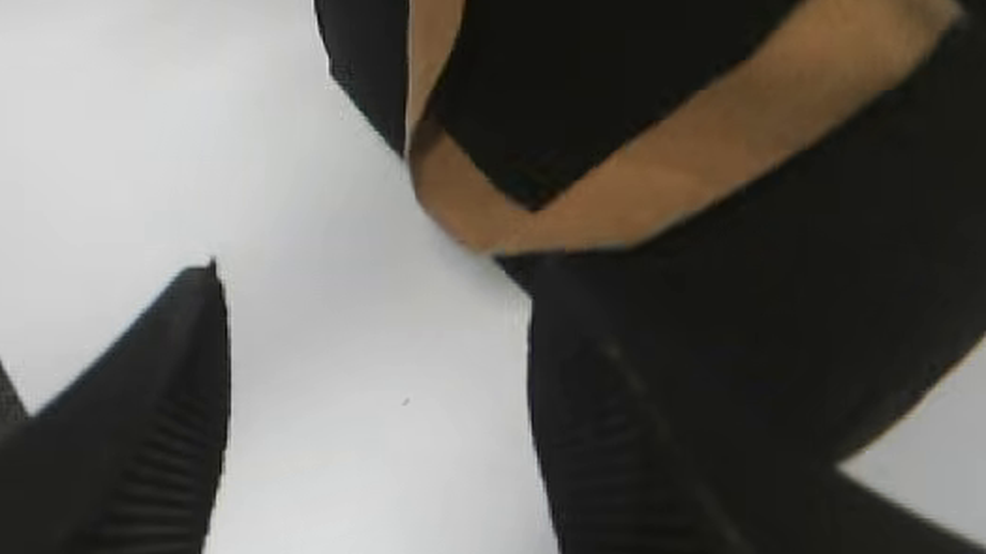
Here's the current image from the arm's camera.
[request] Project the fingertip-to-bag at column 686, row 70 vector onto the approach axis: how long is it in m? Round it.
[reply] 0.11 meters.
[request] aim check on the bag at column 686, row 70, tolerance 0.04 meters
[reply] No.
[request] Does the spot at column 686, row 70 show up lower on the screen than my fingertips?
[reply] No.
